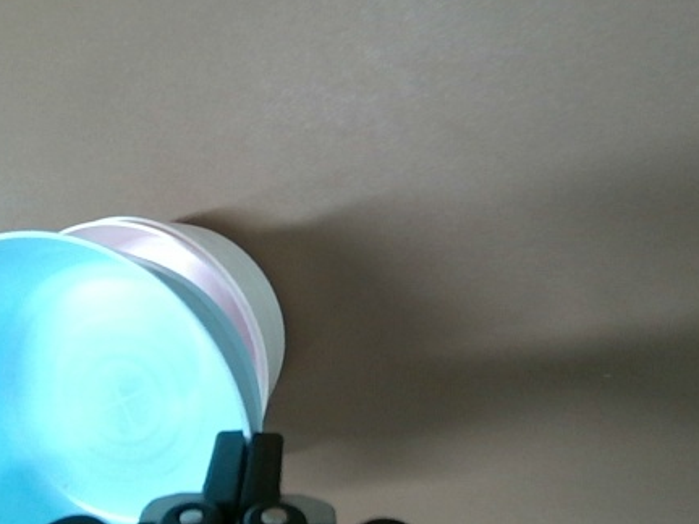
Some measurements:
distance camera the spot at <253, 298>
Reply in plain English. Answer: It's 0.249 m away.
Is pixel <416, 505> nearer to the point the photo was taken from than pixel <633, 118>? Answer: Nope.
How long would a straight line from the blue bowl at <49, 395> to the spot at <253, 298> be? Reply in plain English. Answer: Best guess: 0.084 m.
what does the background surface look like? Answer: plain greyish-brown surface
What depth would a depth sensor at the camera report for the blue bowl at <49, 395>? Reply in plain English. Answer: 0.197 m.
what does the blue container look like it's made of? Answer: It looks like smooth plastic.
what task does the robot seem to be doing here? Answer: handling nested bowls or cups
